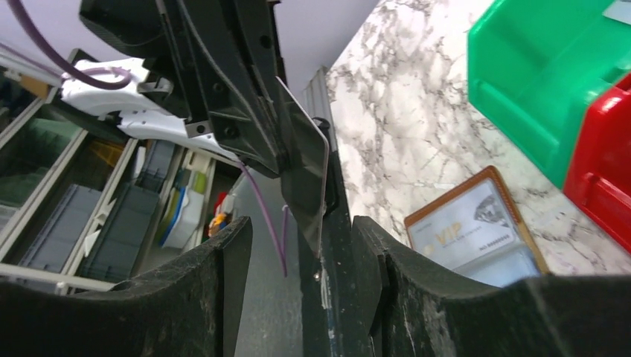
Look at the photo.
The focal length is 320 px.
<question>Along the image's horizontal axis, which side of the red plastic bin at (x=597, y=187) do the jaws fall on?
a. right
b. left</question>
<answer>b</answer>
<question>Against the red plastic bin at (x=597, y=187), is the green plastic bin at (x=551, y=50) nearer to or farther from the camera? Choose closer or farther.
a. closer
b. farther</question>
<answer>b</answer>
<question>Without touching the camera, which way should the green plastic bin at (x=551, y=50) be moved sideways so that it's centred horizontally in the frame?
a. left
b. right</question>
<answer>a</answer>
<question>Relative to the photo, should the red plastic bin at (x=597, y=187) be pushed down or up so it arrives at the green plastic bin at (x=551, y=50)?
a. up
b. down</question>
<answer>a</answer>
